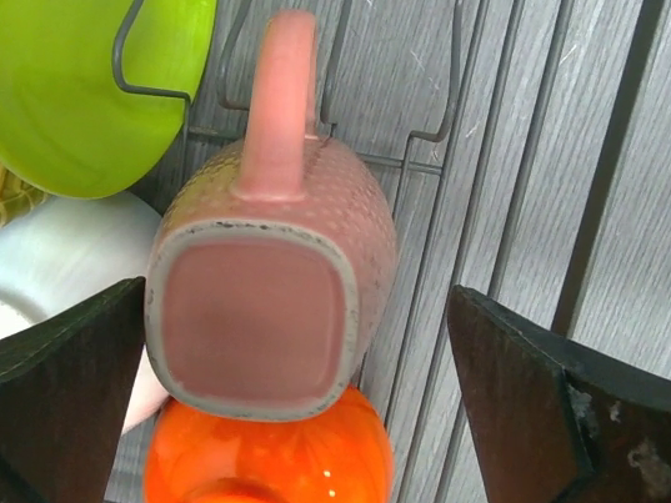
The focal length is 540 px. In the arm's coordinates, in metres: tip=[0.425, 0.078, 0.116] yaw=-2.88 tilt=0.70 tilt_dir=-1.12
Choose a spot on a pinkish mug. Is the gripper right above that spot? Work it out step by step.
Pinkish mug: pixel (274, 255)
Spot straight below the gripper: (294, 300)
Gap right in the image ≈ 0.000 m
Gap up in the image ≈ 0.019 m
Image right, in the arm's axes = (cos(yaw), sin(yaw)) = (cos(-2.88), sin(-2.88)) = (-0.966, -0.259)
Image up, in the arm's axes = (-sin(yaw), cos(yaw)) = (0.259, -0.966)
Move = gap right · image right + gap up · image up = 0.000 · (-0.966, -0.259) + 0.019 · (0.259, -0.966) = (0.005, -0.018) m
Goal = tip + move = (0.425, 0.078) + (0.005, -0.018) = (0.430, 0.060) m
Distance to move = √(0.005² + (-0.018)²) = 0.019 m
Lined up (within 0.02 m)? 0.019 < 0.02, so yes
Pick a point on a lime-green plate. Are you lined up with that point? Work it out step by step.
Lime-green plate: pixel (13, 0)
Spot straight below the gripper: (294, 300)
Gap right in the image ≈ -0.063 m
Gap up in the image ≈ 0.075 m
Image right, in the arm's axes = (cos(yaw), sin(yaw)) = (cos(-2.88), sin(-2.88)) = (-0.966, -0.259)
Image up, in the arm's axes = (-sin(yaw), cos(yaw)) = (0.259, -0.966)
Move = gap right · image right + gap up · image up = -0.063 · (-0.966, -0.259) + 0.075 · (0.259, -0.966) = (0.080, -0.056) m
Goal = tip + move = (0.425, 0.078) + (0.080, -0.056) = (0.505, 0.022) m
Distance to move = √(0.080² + (-0.056)²) = 0.098 m
Lined up (within 0.02 m)? 0.098 ≥ 0.02, so no
